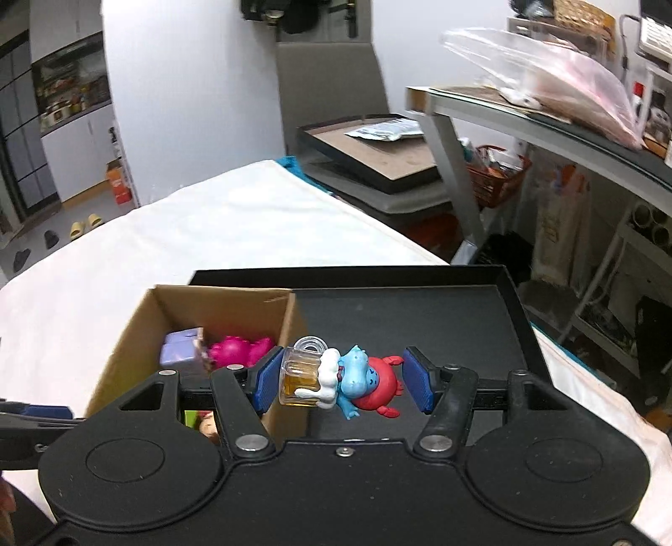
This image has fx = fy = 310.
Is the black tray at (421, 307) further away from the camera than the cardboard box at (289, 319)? Yes.
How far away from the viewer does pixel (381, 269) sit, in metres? 0.368 metres.
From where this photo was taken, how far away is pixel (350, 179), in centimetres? 70.4 centimetres.
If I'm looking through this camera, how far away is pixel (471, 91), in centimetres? 39.1 centimetres.
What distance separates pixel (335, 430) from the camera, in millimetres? 255 millimetres.
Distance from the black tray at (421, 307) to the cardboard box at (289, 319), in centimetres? 18.4 centimetres.
